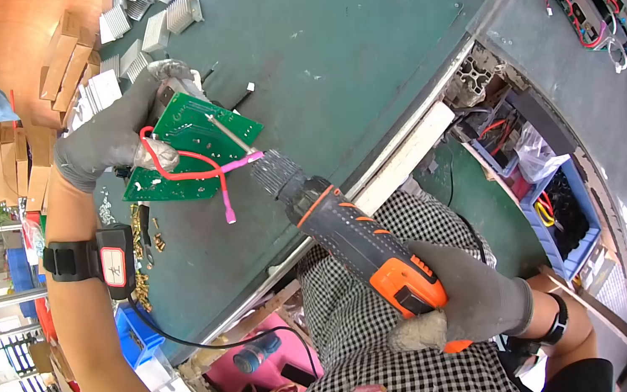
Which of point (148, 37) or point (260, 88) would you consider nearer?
point (260, 88)

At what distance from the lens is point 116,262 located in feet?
0.566

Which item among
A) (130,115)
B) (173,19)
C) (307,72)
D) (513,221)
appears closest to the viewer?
(130,115)

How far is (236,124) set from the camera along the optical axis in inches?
10.11

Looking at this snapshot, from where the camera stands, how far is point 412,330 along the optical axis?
144 mm

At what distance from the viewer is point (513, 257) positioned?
0.781 meters

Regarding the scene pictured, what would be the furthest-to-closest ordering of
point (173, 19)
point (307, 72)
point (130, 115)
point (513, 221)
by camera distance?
point (513, 221), point (173, 19), point (307, 72), point (130, 115)

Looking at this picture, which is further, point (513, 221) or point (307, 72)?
point (513, 221)

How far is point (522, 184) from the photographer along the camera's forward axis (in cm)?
52.8

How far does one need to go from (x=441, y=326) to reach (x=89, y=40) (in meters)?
0.866

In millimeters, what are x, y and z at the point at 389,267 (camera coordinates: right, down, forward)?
(52, 47, 164)

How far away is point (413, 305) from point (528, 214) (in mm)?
587

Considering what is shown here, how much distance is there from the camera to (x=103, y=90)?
13.89 inches

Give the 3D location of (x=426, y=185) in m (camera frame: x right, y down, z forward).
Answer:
(0.436, -0.040, 0.928)

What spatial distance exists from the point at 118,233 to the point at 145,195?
0.190 feet

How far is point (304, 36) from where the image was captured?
0.279 metres

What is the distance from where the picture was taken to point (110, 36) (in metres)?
0.376

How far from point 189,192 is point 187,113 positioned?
118mm

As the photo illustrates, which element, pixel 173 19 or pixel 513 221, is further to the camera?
pixel 513 221

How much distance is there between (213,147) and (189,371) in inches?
17.82

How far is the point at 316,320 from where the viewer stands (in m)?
0.472

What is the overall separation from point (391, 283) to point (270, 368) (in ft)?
2.811

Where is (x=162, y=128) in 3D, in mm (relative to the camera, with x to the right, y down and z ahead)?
(-124, -56, 183)
